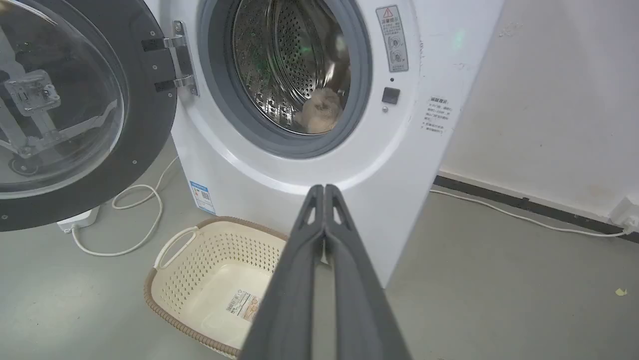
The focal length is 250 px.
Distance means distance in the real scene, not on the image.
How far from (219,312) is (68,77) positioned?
0.516 meters

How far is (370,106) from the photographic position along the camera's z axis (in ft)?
1.246

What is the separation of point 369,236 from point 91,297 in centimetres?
68.0

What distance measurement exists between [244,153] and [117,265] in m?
0.475

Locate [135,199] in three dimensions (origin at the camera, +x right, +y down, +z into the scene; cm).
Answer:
(-63.4, 7.2, 83.4)

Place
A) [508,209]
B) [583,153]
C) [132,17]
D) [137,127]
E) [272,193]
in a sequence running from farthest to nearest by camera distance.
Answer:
[508,209] > [583,153] > [272,193] > [137,127] > [132,17]

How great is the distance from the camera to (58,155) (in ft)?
1.117

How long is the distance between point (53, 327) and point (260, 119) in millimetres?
661

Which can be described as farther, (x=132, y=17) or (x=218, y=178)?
(x=218, y=178)

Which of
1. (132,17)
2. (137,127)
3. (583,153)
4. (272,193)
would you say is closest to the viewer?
(132,17)

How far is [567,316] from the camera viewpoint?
57.2 cm

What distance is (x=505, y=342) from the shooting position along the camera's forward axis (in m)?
0.530

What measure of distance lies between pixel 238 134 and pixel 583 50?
2.944ft

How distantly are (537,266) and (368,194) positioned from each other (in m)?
0.644

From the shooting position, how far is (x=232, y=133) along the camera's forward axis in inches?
21.46

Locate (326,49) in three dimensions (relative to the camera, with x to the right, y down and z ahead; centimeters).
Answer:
(2.7, -38.6, 72.4)

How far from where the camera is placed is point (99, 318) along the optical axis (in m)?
0.529

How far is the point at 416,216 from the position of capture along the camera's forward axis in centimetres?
43.3

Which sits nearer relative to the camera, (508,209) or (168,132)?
(168,132)

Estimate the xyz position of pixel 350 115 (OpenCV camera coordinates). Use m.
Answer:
(0.053, -0.104, 0.400)

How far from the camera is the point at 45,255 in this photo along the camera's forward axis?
0.644 meters

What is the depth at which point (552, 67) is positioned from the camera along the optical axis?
63.2 centimetres

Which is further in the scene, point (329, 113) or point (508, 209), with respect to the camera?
point (508, 209)
